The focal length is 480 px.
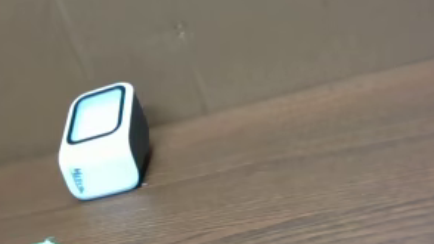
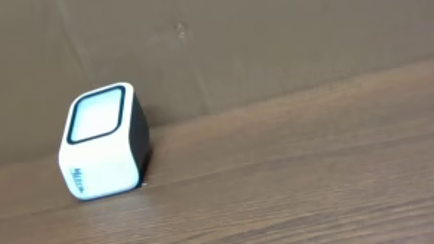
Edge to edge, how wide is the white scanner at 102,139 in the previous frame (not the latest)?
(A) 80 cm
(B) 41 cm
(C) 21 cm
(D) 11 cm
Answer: D
